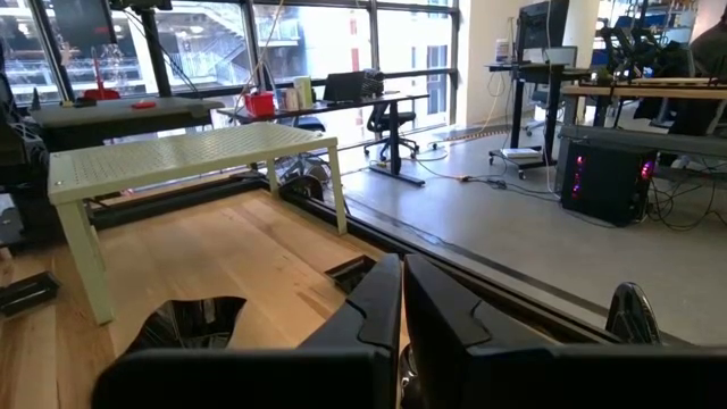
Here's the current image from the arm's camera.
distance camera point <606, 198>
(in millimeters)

2497 mm.

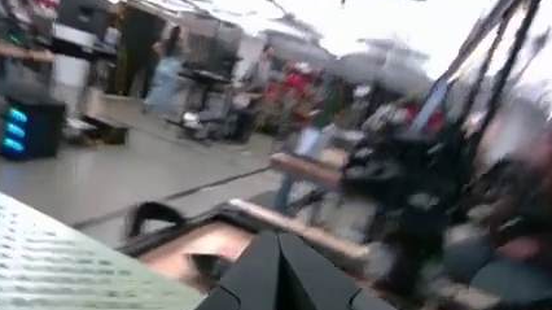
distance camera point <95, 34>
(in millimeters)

4250 mm.

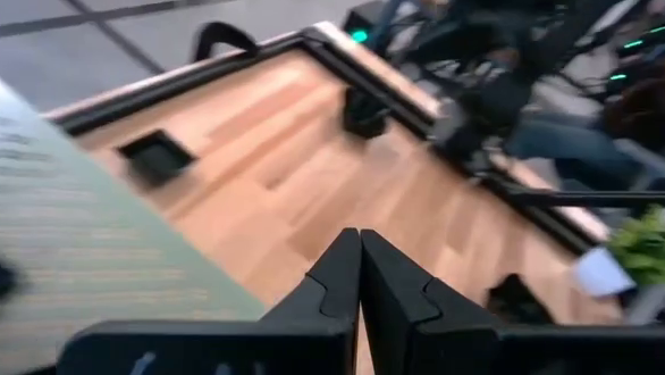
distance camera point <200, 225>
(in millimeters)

381 mm.

